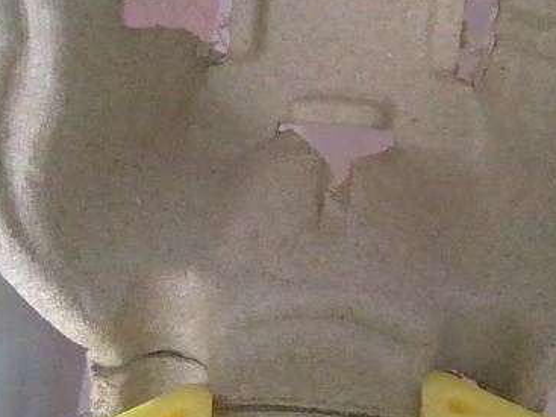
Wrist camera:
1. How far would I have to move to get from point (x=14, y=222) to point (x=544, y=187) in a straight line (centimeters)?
approx. 7.6 cm
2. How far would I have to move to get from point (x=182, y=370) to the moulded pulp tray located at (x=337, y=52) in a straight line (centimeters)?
approx. 5.8 cm
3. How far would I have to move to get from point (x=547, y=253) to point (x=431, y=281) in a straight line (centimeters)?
approx. 1.8 cm
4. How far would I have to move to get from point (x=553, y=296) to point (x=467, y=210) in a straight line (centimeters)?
approx. 1.9 cm
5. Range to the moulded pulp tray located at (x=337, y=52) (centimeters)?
approx. 9.8 cm
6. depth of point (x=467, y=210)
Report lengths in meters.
approx. 0.096 m
